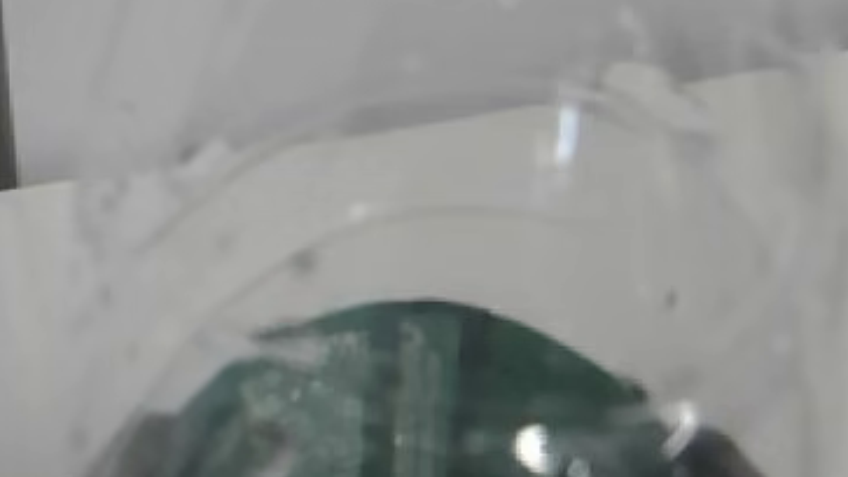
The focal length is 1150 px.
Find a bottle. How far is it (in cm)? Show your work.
Pixel: (459, 234)
Opposite edges: (75, 210), (842, 210)
Size in pixels = 842 - 75 = 767 px
Actual size ≈ 20.2 cm
Distance = focal length × actual size / size in pixels = 1150 × 20.2 / 767 = 30.3 cm
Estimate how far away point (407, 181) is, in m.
0.308
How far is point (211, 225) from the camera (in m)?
0.283
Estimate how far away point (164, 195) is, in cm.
29.2
